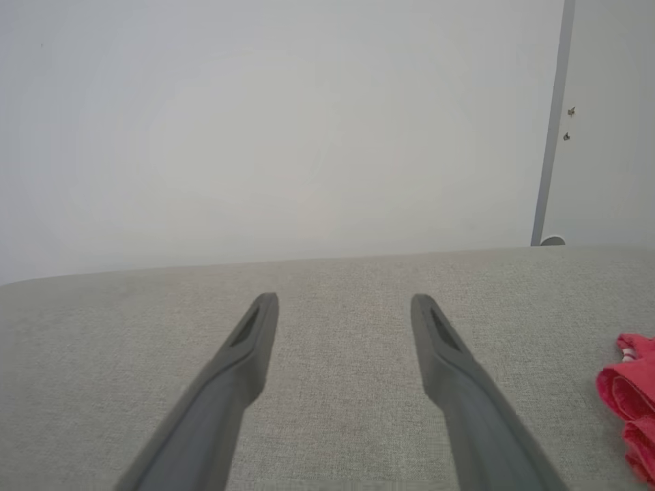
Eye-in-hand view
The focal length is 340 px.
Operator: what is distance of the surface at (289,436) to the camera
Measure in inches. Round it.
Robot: 9 in
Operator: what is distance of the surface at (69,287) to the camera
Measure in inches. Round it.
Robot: 19 in
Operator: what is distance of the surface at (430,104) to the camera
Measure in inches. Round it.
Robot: 19 in
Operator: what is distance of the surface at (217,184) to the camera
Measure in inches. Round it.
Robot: 24 in
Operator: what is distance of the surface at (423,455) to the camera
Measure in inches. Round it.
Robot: 8 in
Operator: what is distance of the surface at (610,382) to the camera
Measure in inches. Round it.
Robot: 8 in
